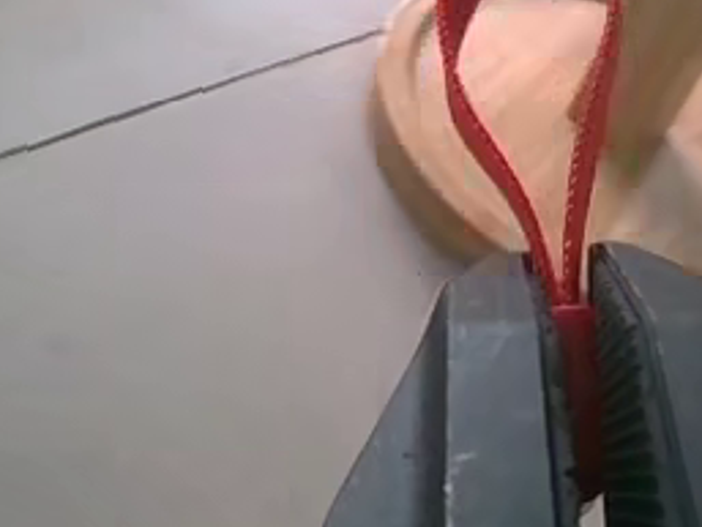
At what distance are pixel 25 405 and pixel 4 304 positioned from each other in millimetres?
26

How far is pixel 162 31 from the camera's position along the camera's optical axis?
0.970 ft

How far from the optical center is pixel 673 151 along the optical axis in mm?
289

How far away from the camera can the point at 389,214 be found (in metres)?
0.27

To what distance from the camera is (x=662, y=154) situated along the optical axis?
11.29 inches

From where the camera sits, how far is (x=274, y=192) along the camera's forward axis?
0.27 meters

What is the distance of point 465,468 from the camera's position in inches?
2.70

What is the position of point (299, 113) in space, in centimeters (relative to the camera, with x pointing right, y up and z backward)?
(-1.4, 4.0, -28.5)

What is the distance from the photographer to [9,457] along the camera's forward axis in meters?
0.21

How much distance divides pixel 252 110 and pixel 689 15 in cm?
11.5

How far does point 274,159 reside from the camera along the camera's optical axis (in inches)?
10.75

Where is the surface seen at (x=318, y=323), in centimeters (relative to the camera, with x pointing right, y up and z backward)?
(-0.7, -1.3, -24.2)

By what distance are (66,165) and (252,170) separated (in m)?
0.04

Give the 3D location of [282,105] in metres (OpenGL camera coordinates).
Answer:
(-0.018, 0.042, -0.287)

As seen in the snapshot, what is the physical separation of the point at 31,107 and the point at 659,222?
0.520ft

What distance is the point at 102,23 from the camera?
0.29m
